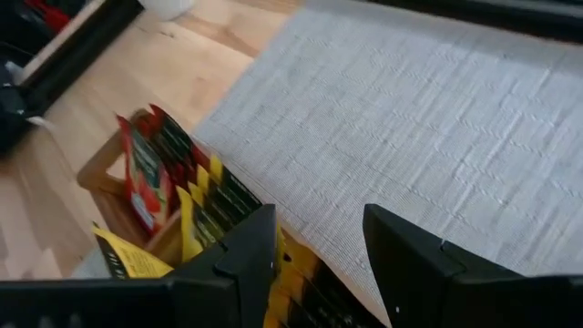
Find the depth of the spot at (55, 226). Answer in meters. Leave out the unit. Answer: 0.297
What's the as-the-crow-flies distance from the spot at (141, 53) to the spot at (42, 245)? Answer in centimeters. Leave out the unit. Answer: 25.0
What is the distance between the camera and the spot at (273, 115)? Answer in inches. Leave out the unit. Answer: 9.8
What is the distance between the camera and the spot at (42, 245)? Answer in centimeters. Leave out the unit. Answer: 29.1
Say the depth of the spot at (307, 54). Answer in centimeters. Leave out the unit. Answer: 26.6
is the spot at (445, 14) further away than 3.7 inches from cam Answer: yes
